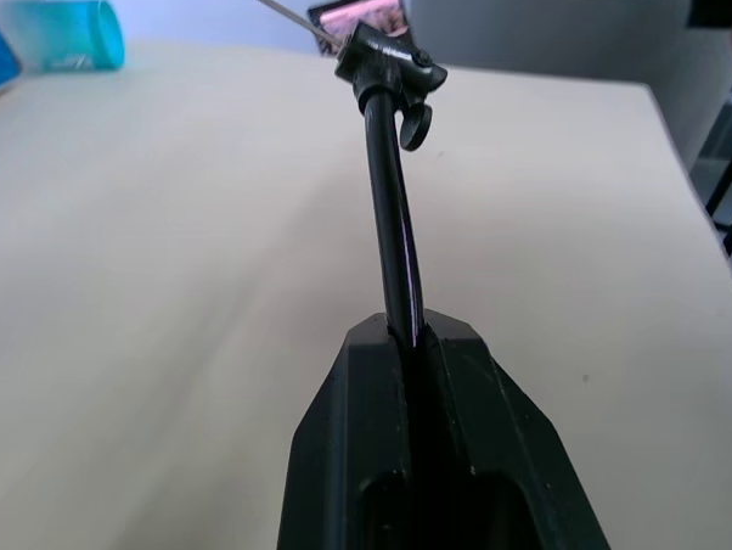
Question: From this vantage point, how far off is point [403, 360]?
1: 0.011 m 2: 0.042 m 3: 0.083 m 4: 0.021 m
Answer: 3: 0.083 m

Question: Which is the more faraway one, point [395, 388] or the thin black hose located at [394, 247]?
1: the thin black hose located at [394, 247] 2: point [395, 388]
Answer: 1: the thin black hose located at [394, 247]

Question: If I'm looking through this camera, how far away is point [359, 340]?
1: 0.079 m 2: 0.279 m 3: 0.149 m 4: 0.042 m
Answer: 1: 0.079 m

Question: Which sits closer to the camera, point [156, 518] or point [460, 359], in this frame?
1: point [156, 518] 2: point [460, 359]
Answer: 2: point [460, 359]

Question: Does point [161, 493] fall at a range of less than 0.19 m from the camera?
1: Yes 2: No
Answer: 1: Yes

Question: Give me the range from the camera to point [547, 460].
1: 0.131 m 2: 0.283 m 3: 0.028 m 4: 0.061 m
Answer: 4: 0.061 m

Question: Estimate how far point [161, 493] lies from the thin black hose located at [394, 247] in the physical scene.
1: 0.227 m 2: 0.113 m
Answer: 2: 0.113 m

